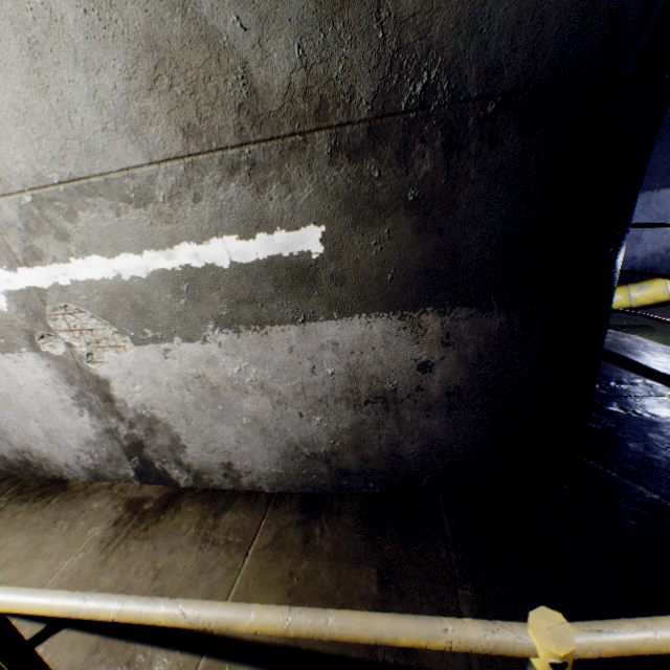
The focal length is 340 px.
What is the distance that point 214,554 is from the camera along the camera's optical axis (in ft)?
7.02

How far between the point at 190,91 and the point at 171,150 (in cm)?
27

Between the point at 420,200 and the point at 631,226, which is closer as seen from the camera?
the point at 420,200

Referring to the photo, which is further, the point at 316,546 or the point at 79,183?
the point at 316,546

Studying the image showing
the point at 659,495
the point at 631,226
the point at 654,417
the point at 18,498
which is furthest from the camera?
the point at 631,226

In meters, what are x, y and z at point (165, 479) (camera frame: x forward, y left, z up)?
(2.74, 1.38, -1.19)

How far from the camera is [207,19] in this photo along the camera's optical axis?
122cm

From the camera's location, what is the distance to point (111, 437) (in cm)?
265

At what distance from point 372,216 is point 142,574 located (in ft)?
8.27

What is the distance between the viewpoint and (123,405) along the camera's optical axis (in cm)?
247

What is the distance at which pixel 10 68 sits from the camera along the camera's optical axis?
4.56ft

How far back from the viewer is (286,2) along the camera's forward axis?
1.17 metres

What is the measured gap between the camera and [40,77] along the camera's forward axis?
4.60ft

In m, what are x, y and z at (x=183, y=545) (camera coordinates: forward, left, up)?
(2.23, 1.01, -1.40)

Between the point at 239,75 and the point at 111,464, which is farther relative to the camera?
the point at 111,464

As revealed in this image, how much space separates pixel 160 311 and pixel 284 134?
125 cm

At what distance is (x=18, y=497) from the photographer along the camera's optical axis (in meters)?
2.90

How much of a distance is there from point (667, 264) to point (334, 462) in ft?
22.8

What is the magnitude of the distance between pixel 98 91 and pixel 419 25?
1318 mm

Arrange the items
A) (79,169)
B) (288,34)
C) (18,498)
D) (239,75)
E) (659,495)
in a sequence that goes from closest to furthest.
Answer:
(288,34) → (239,75) → (79,169) → (659,495) → (18,498)

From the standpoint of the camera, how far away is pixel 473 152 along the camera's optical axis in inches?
56.6

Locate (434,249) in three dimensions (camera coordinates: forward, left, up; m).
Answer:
(1.64, -0.49, 0.42)

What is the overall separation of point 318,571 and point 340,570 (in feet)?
0.42
